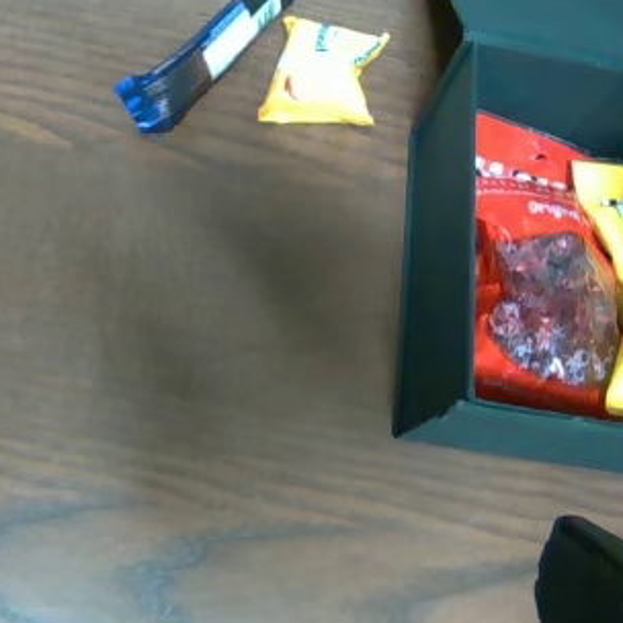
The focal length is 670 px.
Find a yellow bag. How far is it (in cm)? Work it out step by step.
Pixel: (316, 97)
Opposite edges: (315, 122), (332, 27)
Size in the image = √((332 - 315)² + (122 - 27)²) = 97 px
Real size ≈ 5.4 cm
Depth = focal length × real size / size in the image = 670 × 5.4 / 97 = 37.3 cm
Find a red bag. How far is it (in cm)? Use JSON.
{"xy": [548, 322], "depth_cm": 30.8}
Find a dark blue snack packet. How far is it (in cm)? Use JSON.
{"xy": [156, 93], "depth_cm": 35.3}
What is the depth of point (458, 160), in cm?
30.7
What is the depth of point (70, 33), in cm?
39.3
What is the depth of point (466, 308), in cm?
26.7
